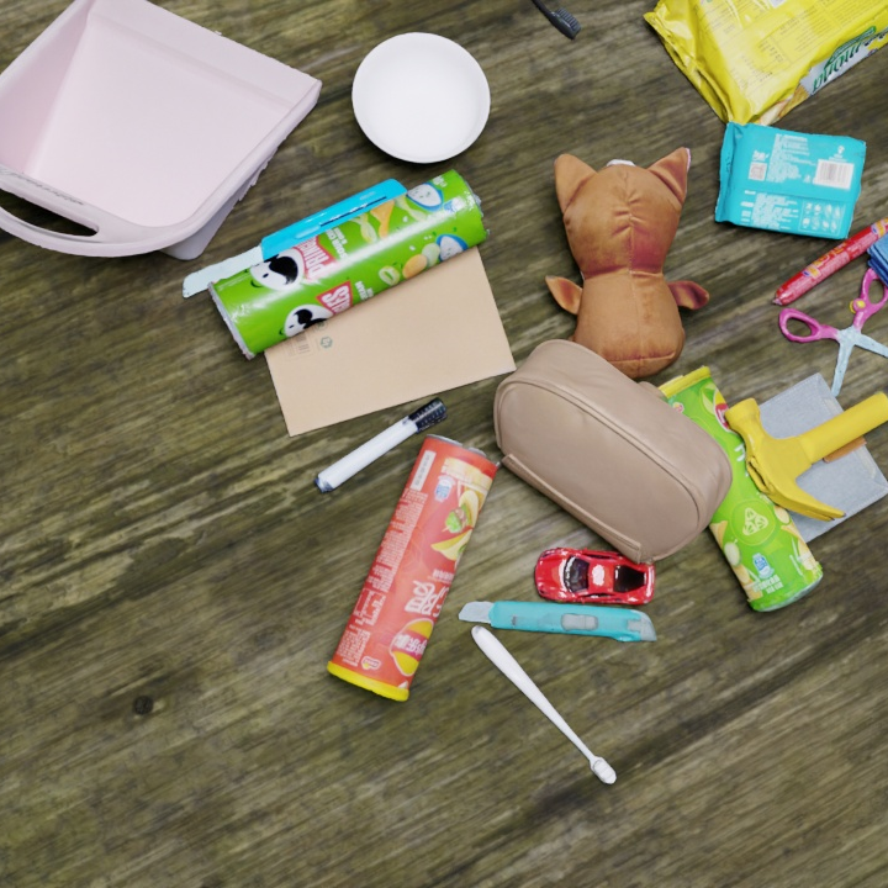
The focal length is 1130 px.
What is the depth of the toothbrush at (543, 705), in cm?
98.0
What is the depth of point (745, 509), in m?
0.96
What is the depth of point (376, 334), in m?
1.01
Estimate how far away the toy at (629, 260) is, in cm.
99.6
